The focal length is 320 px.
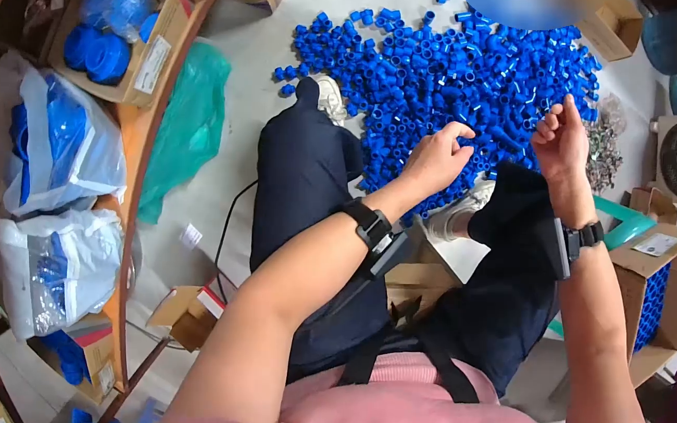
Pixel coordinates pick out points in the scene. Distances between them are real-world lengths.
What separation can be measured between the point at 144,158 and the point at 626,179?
1.441m

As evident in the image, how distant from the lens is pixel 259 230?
0.376m

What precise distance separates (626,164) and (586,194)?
90.8 centimetres

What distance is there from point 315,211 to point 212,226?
0.627m

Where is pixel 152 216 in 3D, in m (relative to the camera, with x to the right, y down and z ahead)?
(-0.507, 0.025, 0.762)

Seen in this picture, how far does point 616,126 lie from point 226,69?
1.261 meters

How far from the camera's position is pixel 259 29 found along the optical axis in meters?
0.759

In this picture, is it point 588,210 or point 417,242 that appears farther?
point 417,242

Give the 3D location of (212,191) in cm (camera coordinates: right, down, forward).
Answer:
(-35.8, -4.9, 85.9)

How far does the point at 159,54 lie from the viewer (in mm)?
433

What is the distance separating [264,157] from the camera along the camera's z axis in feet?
1.244

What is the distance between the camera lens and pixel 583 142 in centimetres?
29.8

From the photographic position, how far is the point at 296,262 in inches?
12.04

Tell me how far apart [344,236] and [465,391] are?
228 millimetres

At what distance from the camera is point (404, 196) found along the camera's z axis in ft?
1.166

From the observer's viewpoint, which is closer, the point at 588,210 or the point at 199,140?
the point at 588,210

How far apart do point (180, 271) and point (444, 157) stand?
84.5 centimetres

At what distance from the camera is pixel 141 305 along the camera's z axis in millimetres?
912

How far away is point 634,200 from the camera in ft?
2.588

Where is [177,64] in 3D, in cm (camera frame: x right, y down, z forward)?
(-30.6, -25.4, 48.9)
